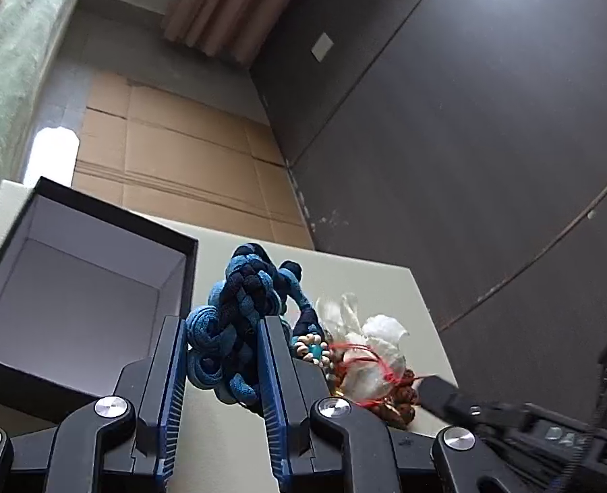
Looking from the camera, how much further away is the spot at [438, 56] than the spot at [571, 276]? The spot at [438, 56] is farther from the camera than the spot at [571, 276] by 300 mm.
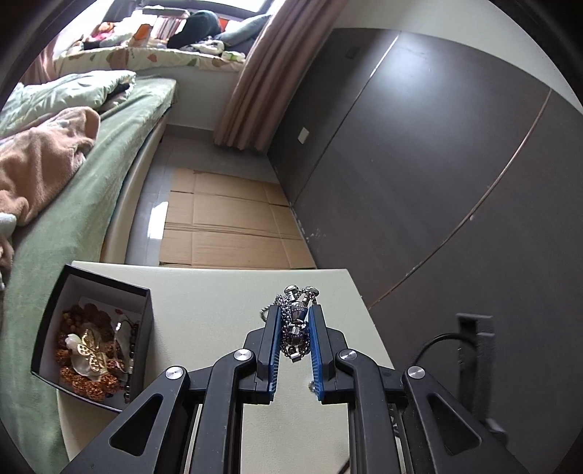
Looking from the camera, how much further away is the spot at [408, 148] than the spot at [145, 323]? The spot at [408, 148] is farther from the camera than the spot at [145, 323] by 467 mm.
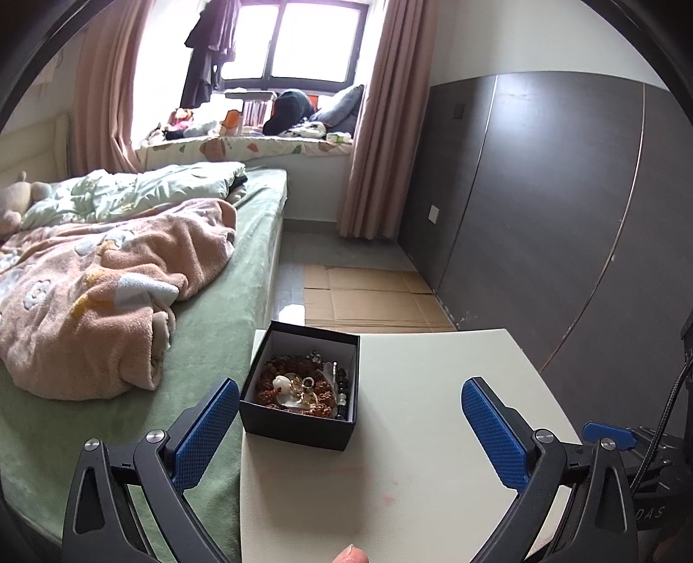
Looking from the camera, how much further away is the spot at [303, 263] than the spot at [359, 321]? The spot at [303, 263] is farther from the camera than the spot at [359, 321] by 330 mm.
